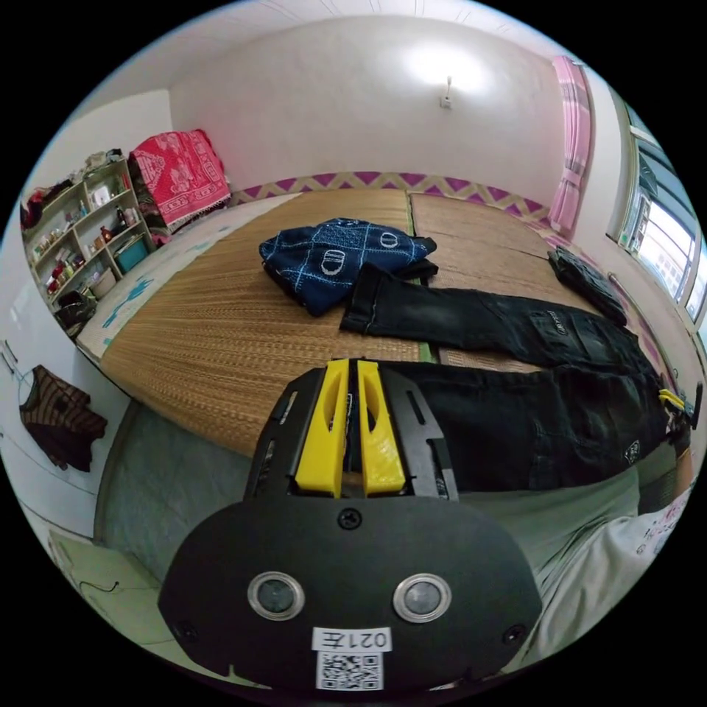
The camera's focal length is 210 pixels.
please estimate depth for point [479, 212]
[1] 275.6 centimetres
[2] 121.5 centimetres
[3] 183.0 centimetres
[2] 121.5 centimetres
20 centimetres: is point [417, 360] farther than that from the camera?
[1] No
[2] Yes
[2] Yes
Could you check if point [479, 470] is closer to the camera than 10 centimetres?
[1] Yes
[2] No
[2] No
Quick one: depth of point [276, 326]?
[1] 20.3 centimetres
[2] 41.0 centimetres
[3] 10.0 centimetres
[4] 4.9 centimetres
[2] 41.0 centimetres
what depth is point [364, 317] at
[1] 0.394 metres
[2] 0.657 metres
[1] 0.394 metres
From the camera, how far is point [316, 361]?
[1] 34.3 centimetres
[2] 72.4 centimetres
[1] 34.3 centimetres
